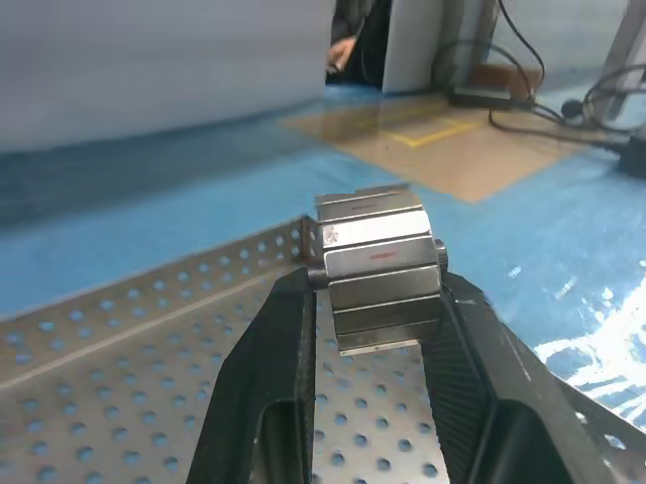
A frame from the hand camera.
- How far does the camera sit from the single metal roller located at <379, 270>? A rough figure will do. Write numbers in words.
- Eight centimetres
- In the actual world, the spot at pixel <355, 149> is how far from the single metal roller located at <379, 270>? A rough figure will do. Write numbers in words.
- Forty-eight centimetres
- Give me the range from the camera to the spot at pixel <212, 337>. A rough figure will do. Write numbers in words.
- Twenty-four centimetres
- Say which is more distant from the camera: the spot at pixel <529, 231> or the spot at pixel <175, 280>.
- The spot at pixel <529, 231>
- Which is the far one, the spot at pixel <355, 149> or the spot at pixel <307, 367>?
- The spot at pixel <355, 149>
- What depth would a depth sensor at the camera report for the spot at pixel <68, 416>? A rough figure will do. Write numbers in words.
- Nineteen centimetres
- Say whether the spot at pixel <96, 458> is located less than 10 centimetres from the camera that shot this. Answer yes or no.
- No
